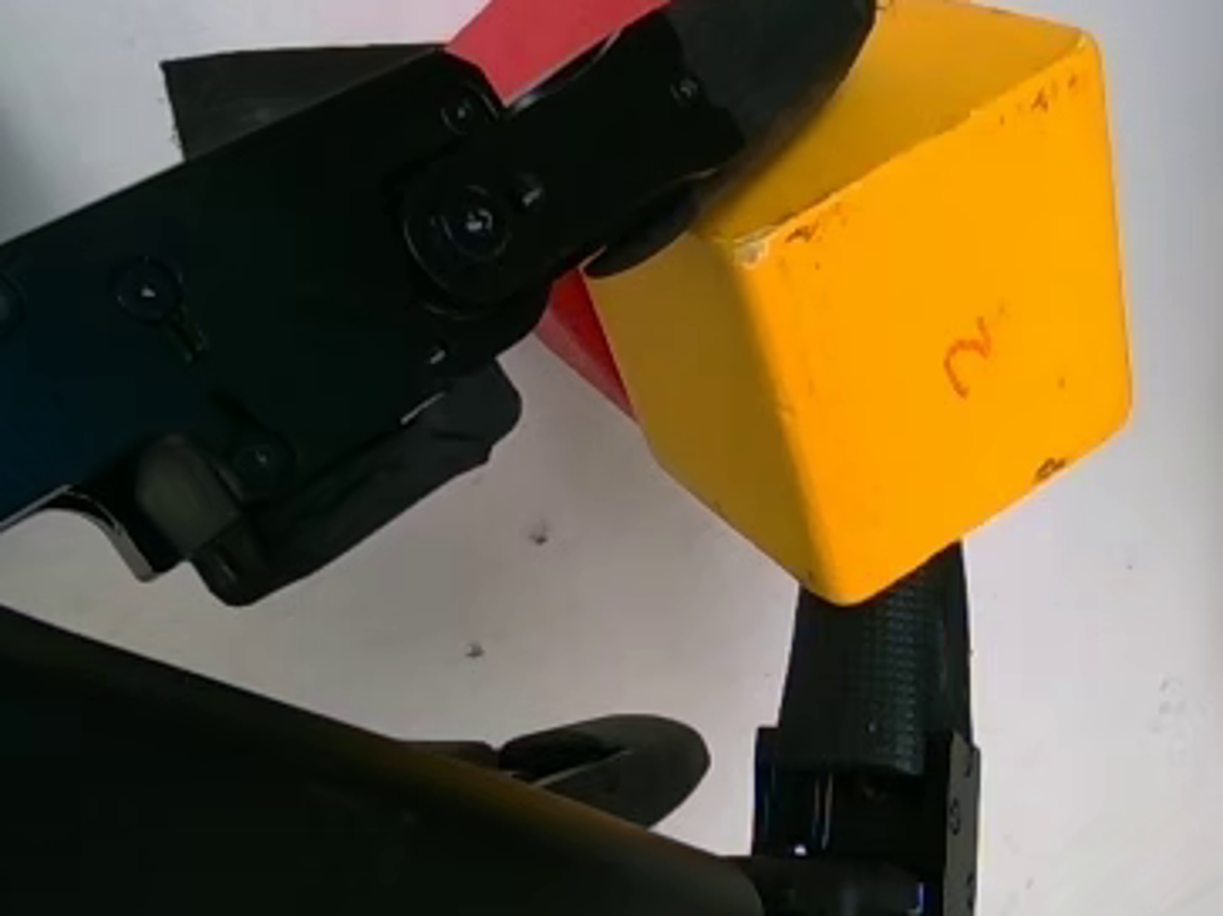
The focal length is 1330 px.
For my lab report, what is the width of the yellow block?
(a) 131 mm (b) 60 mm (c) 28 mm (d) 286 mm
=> (b) 60 mm
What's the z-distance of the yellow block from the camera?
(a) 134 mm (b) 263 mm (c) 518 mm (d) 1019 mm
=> (a) 134 mm
